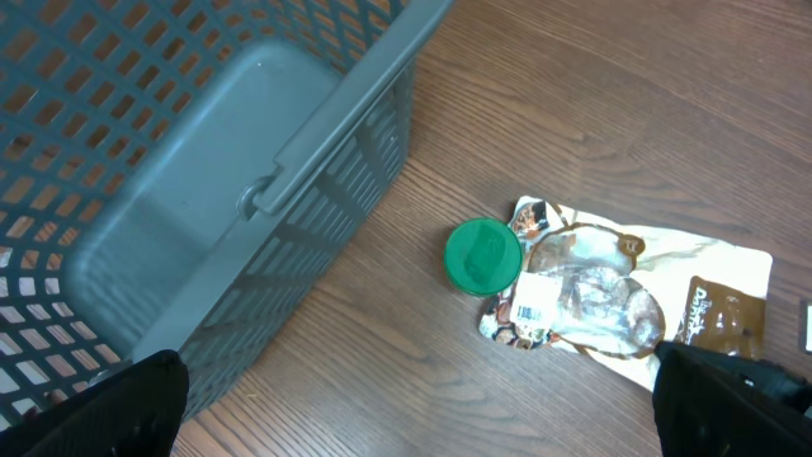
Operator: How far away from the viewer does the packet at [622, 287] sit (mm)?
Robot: approx. 410 millimetres
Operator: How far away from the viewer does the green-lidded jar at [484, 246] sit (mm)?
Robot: approx. 349 millimetres
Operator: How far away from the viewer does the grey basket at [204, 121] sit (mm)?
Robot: approx. 445 millimetres
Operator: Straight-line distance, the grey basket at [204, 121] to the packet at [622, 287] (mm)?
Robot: approx. 470 millimetres
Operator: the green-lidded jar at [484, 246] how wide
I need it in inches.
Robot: approx. 2.5 inches
